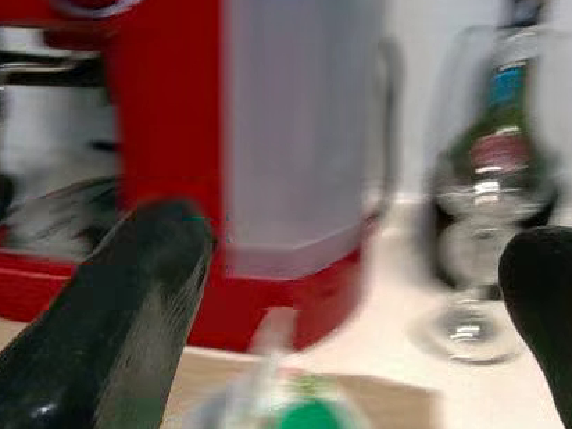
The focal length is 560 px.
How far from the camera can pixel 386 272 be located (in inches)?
16.45

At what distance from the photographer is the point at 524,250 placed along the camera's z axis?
9.5cm

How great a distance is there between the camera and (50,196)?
1.493 ft

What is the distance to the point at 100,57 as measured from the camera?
356 mm

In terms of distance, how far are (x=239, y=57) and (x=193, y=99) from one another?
0.106ft

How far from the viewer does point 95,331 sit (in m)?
0.064

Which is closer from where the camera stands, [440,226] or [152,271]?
[152,271]

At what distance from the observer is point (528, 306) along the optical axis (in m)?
0.093

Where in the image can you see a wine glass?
(482,283)

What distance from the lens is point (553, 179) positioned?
0.358 metres

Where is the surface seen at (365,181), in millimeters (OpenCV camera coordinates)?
(49, -20, 338)

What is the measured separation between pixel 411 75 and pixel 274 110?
0.210 meters

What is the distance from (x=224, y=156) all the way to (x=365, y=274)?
0.136 m

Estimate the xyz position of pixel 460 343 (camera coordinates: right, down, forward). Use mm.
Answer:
(106, 79, 339)

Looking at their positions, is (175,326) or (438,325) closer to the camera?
(175,326)

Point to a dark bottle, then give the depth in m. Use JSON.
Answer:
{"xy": [517, 45], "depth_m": 0.355}

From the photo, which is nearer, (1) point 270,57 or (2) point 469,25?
(1) point 270,57

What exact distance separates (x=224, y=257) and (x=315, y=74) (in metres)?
0.113

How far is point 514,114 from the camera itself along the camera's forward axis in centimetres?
35.7
